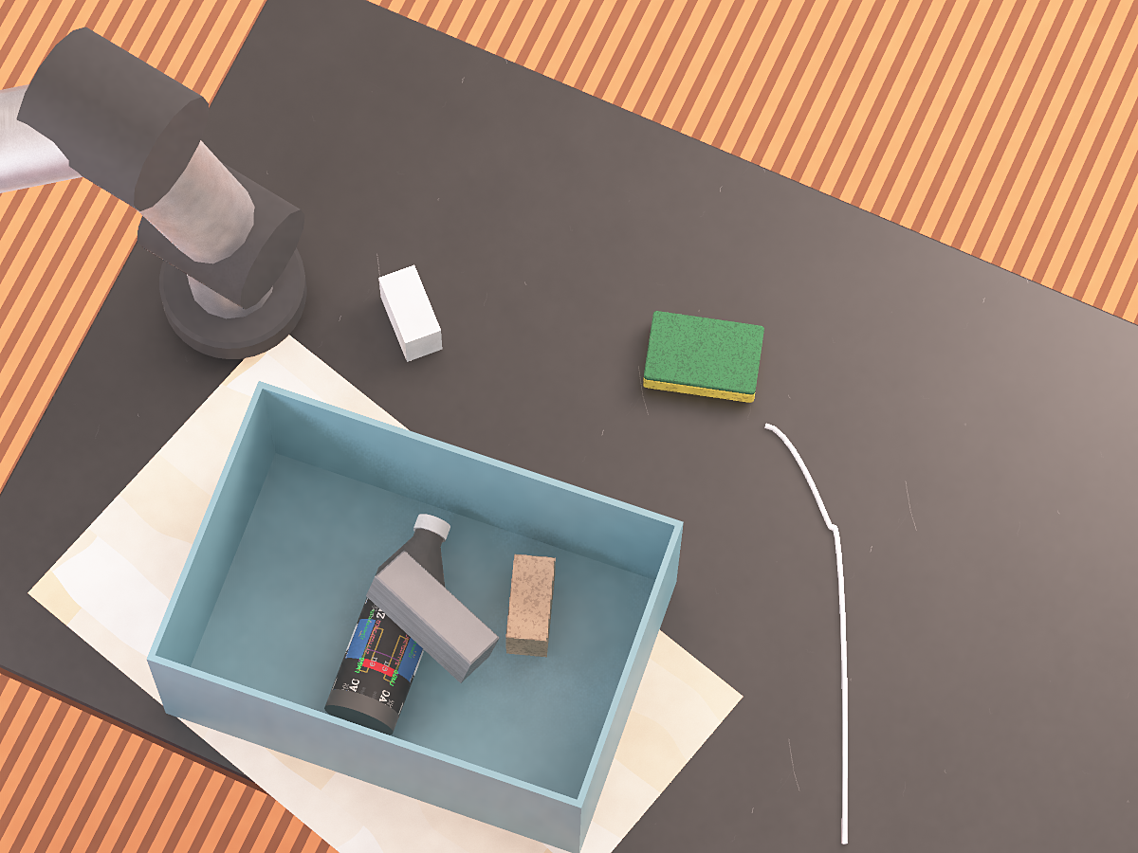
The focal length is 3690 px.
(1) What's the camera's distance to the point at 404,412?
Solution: I'd say 3.30 m.
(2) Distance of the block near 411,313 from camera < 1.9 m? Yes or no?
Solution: no
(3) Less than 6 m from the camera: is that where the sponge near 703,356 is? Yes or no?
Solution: yes
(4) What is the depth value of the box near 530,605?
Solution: Looks like 3.19 m.
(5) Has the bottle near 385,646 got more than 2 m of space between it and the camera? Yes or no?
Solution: yes
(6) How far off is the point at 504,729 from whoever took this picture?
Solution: I'd say 3.20 m.
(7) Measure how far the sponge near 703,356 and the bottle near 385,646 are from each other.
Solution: My estimate is 0.40 m.
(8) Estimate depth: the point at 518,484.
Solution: Looks like 3.13 m.
